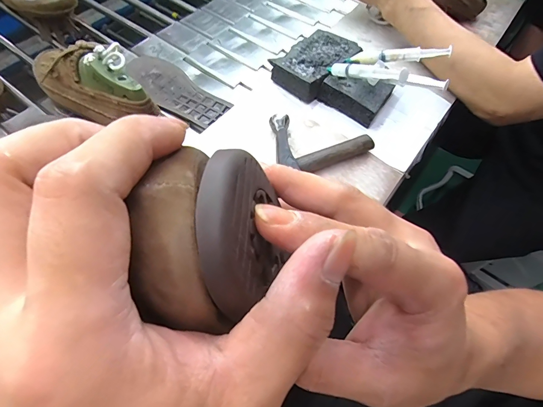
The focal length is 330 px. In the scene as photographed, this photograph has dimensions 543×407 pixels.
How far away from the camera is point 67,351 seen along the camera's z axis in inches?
2.91

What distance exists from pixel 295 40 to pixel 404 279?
649 mm

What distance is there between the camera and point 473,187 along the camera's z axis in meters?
0.692

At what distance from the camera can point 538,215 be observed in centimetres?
64.3

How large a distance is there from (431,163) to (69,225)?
1.410 meters

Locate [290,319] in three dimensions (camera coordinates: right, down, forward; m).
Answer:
(0.005, 0.033, 0.093)

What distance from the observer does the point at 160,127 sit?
4.03 inches

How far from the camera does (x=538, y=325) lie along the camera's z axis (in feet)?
0.835

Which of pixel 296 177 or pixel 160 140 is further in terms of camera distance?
pixel 296 177

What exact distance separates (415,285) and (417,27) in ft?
1.707

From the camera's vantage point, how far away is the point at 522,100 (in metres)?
0.443

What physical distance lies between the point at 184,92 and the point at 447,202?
23.54 inches

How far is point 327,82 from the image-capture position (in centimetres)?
46.3

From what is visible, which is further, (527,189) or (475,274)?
(475,274)

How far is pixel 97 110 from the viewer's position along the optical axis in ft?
1.574

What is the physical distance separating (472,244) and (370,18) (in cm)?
51.7

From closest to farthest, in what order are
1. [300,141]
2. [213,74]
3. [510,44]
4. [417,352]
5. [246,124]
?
[417,352] < [300,141] < [246,124] < [213,74] < [510,44]

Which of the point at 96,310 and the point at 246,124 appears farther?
the point at 246,124

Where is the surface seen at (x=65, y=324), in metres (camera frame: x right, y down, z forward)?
(-0.047, 0.027, 0.074)

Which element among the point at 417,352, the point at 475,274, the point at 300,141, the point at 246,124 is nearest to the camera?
the point at 417,352

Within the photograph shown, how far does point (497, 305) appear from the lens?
0.817ft

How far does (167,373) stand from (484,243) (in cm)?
79.0

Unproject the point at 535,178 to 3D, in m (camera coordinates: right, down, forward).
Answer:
(0.506, -0.047, 0.630)
